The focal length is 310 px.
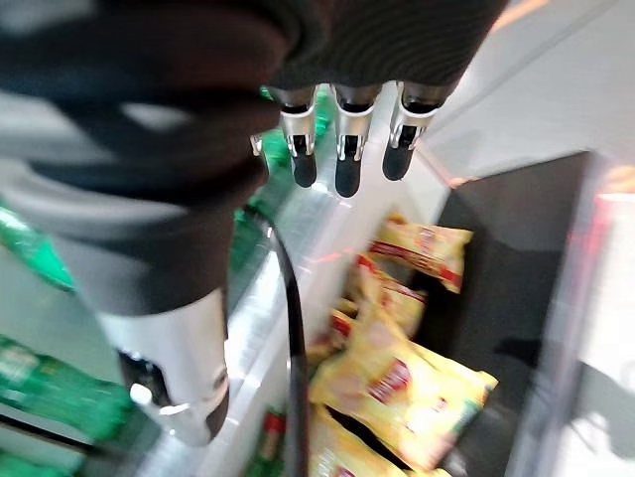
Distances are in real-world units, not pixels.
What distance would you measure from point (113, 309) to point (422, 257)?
26.00 inches

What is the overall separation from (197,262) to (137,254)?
0.01 meters

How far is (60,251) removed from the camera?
2.42 inches

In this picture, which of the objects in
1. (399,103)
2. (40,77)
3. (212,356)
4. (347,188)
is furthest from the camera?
(347,188)

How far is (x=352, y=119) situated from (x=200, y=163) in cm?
11.5

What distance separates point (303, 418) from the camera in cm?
8.8

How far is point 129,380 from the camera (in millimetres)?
80

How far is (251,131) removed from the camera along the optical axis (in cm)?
6.1

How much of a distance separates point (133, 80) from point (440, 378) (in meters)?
0.56

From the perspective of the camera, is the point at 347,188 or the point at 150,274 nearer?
the point at 150,274

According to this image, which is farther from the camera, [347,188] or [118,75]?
[347,188]

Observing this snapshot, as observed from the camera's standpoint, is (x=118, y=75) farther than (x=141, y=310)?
No

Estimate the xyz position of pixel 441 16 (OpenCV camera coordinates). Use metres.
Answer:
(0.029, -0.049, 0.065)

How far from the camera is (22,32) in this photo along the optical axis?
38 millimetres

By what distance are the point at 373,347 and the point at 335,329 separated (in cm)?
7.3

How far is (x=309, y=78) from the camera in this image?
8.0 cm

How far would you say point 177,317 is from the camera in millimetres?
73

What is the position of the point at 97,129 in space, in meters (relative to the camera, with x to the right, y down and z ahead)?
(-0.030, -0.018, 0.046)

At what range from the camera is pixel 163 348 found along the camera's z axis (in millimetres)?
76

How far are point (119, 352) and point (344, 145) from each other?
14.0cm

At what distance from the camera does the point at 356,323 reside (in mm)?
546

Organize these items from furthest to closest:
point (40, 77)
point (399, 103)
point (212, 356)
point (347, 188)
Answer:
1. point (347, 188)
2. point (399, 103)
3. point (212, 356)
4. point (40, 77)

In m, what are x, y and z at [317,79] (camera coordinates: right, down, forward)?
(0.004, -0.045, 0.082)
